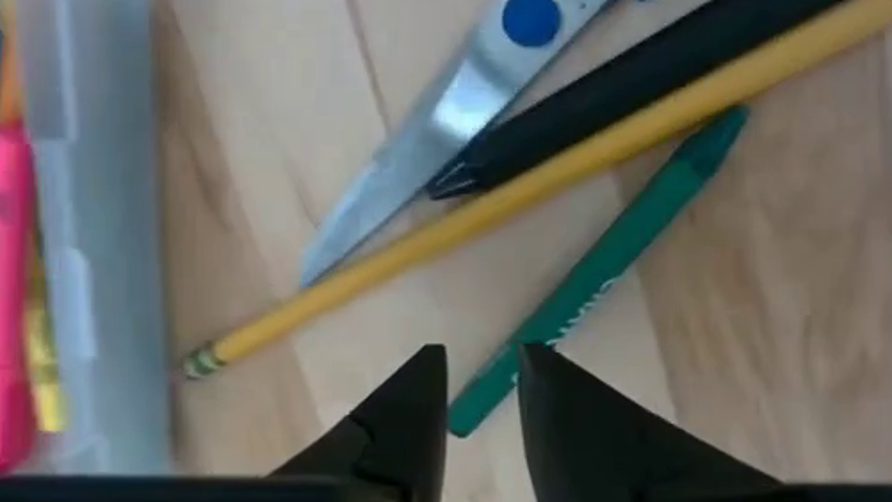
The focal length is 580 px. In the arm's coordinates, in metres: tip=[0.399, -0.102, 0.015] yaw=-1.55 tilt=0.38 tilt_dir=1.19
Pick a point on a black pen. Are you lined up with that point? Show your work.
Black pen: pixel (679, 70)
Spot straight below the gripper: (512, 338)
Offset right in the image ≈ 0.030 m
Offset up in the image ≈ 0.055 m
Image right, in the arm's axes = (cos(yaw), sin(yaw)) = (cos(-1.55), sin(-1.55)) = (0.021, -1.000)
Image up, in the arm's axes = (-sin(yaw), cos(yaw)) = (1.000, 0.021)
Move = offset right × image right + offset up × image up = 0.030 × (0.021, -1.000) + 0.055 × (1.000, 0.021) = (0.056, -0.029) m
Target = tip + move = (0.399, -0.102) + (0.056, -0.029) = (0.455, -0.131) m
Distance to move = √(0.056² + (-0.029)²) = 0.063 m
Lined up (within 0.02 m)? 0.063 ≥ 0.02, so no
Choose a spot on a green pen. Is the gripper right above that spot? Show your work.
Green pen: pixel (608, 266)
Spot straight below the gripper: (512, 338)
Offset right in the image ≈ 0.019 m
Offset up in the image ≈ 0.019 m
Image right, in the arm's axes = (cos(yaw), sin(yaw)) = (cos(-1.55), sin(-1.55)) = (0.021, -1.000)
Image up, in the arm's axes = (-sin(yaw), cos(yaw)) = (1.000, 0.021)
Move = offset right × image right + offset up × image up = 0.019 × (0.021, -1.000) + 0.019 × (1.000, 0.021) = (0.019, -0.019) m
Target = tip + move = (0.399, -0.102) + (0.019, -0.019) = (0.418, -0.121) m
Distance to move = √(0.019² + (-0.019)²) = 0.027 m
Lined up (within 0.02 m)? 0.027 ≥ 0.02, so no
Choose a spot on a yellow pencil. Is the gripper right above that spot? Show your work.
Yellow pencil: pixel (572, 159)
Spot straight below the gripper: (512, 338)
Offset right in the image ≈ 0.012 m
Offset up in the image ≈ 0.040 m
Image right, in the arm's axes = (cos(yaw), sin(yaw)) = (cos(-1.55), sin(-1.55)) = (0.021, -1.000)
Image up, in the arm's axes = (-sin(yaw), cos(yaw)) = (1.000, 0.021)
Move = offset right × image right + offset up × image up = 0.012 × (0.021, -1.000) + 0.040 × (1.000, 0.021) = (0.040, -0.011) m
Target = tip + move = (0.399, -0.102) + (0.040, -0.011) = (0.439, -0.113) m
Distance to move = √(0.040² + (-0.011)²) = 0.041 m
Lined up (within 0.02 m)? 0.041 ≥ 0.02, so no
